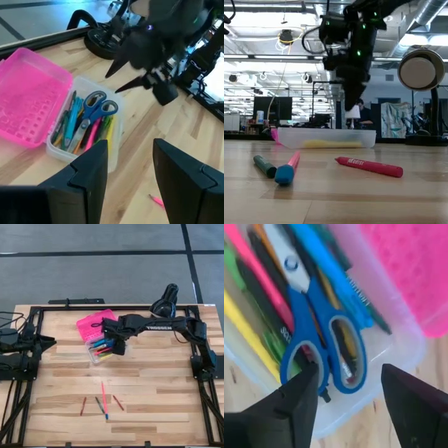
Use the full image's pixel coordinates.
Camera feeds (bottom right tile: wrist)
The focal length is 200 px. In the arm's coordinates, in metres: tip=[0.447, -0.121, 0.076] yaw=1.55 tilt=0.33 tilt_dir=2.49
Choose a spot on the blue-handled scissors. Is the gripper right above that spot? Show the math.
Blue-handled scissors: at (318, 336)
Going straight down, the gripper lands at: (329, 353)
Error right in the picture ≈ -0.009 m
Error up in the picture ≈ 0.015 m
Picture right, in the arm's axes = (cos(yaw), sin(yaw)) = (cos(1.55), sin(1.55)) = (0.021, 1.000)
Picture up, in the arm's axes = (-sin(yaw), cos(yaw)) = (-1.000, 0.021)
Move = error right · picture right + error up · picture up = -0.009 · (0.021, 1.000) + 0.015 · (-1.000, 0.021) = (-0.015, -0.009) m
New position = tip + move = (0.447, -0.121) + (-0.015, -0.009) = (0.432, -0.130) m
Length of the move = √((-0.015)² + (-0.009)²) = 0.017 m
Lined up (within 0.02 m)? 0.017 < 0.02, so yes
